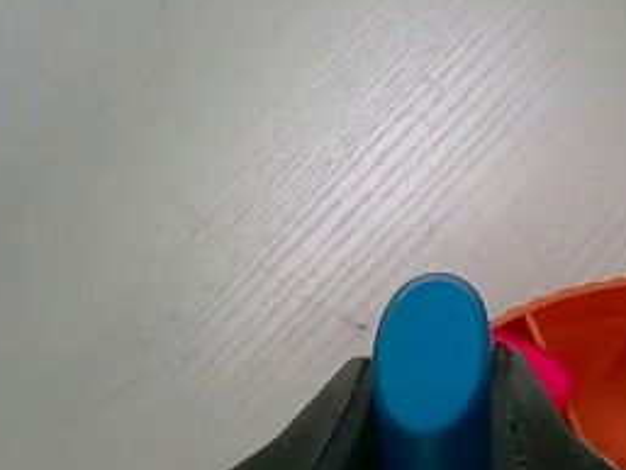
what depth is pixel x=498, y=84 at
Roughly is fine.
About 0.30 metres.
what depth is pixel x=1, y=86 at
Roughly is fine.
About 0.33 metres.
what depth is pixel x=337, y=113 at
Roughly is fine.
About 0.31 metres.
